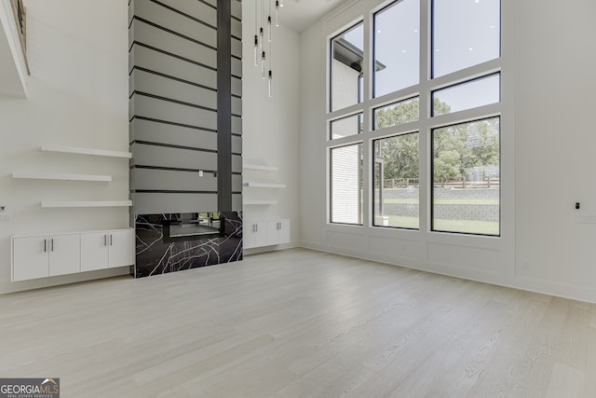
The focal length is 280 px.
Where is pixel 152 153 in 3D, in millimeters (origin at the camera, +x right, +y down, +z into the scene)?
(-2630, -823, 5059)

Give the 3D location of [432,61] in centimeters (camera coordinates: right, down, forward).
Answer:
(253, -257, 527)

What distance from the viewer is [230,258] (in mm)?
5996

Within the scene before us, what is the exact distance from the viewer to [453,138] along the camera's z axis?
502cm

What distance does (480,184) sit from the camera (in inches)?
185

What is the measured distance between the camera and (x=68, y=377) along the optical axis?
2090 mm

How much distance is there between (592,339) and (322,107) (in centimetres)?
626

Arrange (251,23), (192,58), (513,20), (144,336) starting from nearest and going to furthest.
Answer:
(144,336) < (513,20) < (192,58) < (251,23)

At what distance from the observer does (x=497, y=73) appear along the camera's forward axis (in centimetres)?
448

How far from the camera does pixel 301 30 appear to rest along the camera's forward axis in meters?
7.75

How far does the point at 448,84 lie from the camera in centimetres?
500

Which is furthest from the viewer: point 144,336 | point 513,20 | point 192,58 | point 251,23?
point 251,23

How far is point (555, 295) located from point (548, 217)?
105 cm

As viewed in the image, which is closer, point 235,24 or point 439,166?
point 439,166

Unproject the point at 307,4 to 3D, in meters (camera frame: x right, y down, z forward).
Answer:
(0.23, -4.65, 6.70)

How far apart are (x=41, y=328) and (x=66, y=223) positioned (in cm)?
211

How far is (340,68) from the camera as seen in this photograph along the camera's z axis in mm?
7164

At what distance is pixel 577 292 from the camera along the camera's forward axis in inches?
145

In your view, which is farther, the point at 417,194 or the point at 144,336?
the point at 417,194

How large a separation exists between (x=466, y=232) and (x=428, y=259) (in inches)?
31.5

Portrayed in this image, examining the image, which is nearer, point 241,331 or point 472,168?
point 241,331

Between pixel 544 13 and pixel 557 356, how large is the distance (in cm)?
444

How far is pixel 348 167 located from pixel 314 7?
13.0 feet
